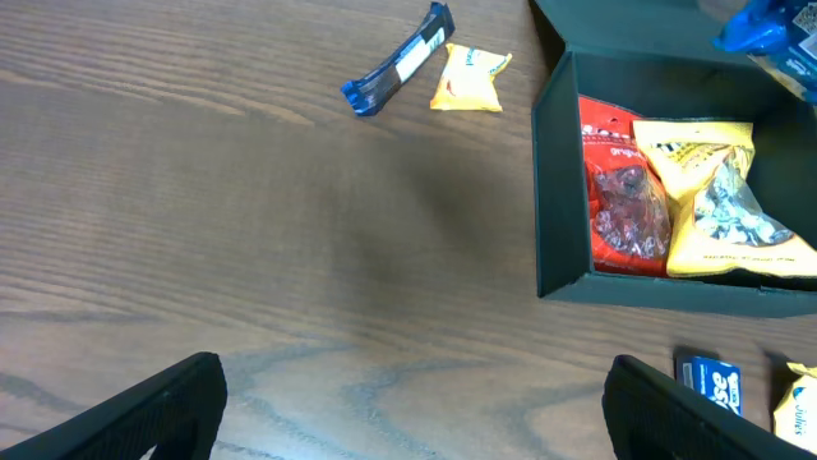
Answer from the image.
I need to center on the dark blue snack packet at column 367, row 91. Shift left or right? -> left
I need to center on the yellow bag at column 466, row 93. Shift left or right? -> right
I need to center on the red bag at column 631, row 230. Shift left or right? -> right
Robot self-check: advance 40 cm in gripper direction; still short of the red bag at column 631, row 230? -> no
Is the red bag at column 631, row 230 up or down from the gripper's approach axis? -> down
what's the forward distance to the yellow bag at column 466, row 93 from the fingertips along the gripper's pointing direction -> 309 mm
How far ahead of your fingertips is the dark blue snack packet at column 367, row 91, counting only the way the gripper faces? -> 298 mm
